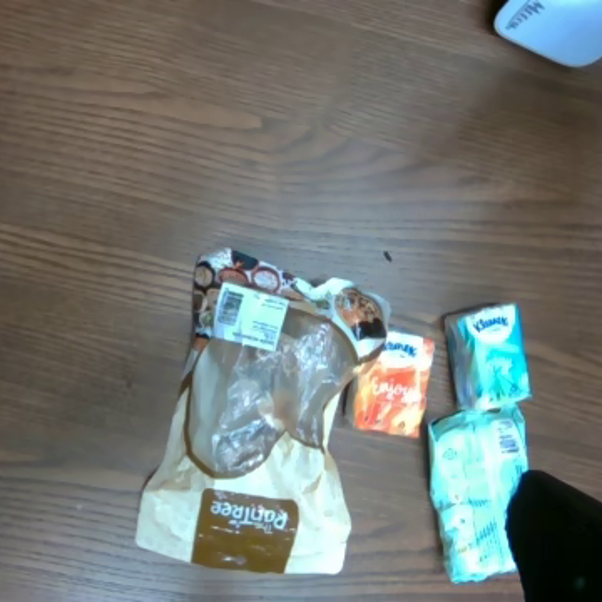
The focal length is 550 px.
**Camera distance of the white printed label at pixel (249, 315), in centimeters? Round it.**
The camera is 38 centimeters from the white printed label at pixel (249, 315).

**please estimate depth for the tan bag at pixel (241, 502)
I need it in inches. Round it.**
15 inches.

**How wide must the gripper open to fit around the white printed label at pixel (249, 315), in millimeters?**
48 millimeters wide.

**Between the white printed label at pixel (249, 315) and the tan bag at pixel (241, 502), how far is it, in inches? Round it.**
About 5 inches.

